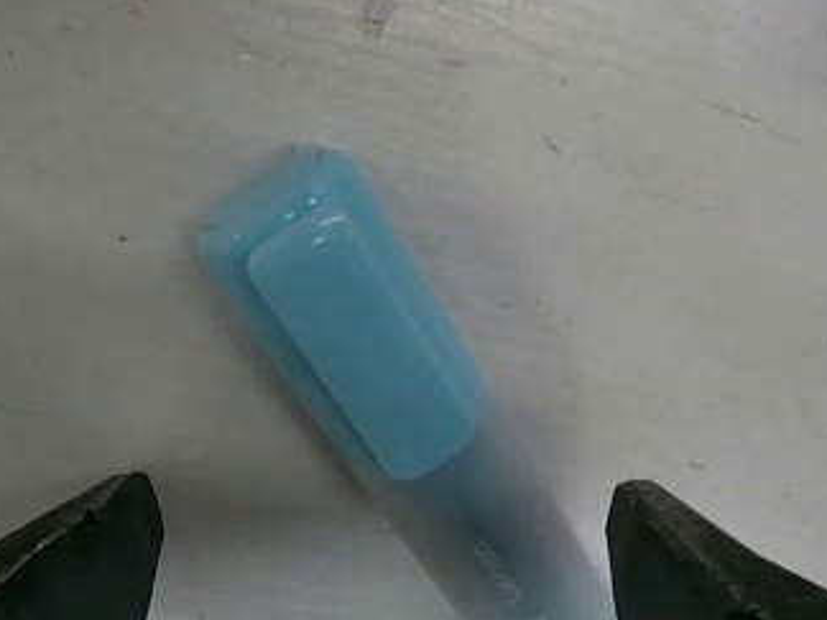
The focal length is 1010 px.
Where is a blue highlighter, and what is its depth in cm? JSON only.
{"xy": [307, 251], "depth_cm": 13.0}
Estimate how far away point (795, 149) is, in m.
0.15
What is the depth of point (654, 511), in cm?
12.6
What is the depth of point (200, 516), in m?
0.15
